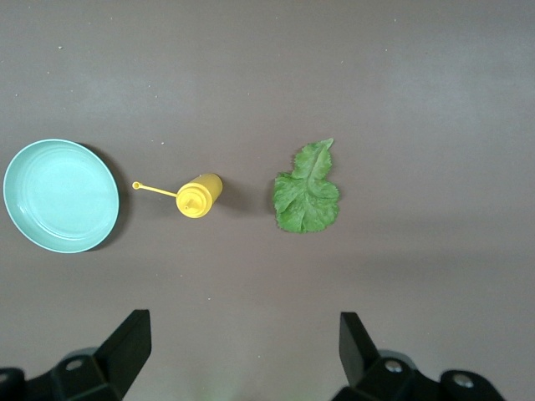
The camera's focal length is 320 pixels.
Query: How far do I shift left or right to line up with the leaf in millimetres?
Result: It comes to 76 mm right.
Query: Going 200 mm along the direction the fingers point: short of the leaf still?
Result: Yes
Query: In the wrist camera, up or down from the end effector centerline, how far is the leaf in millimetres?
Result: Moving 20 mm up aligns it.
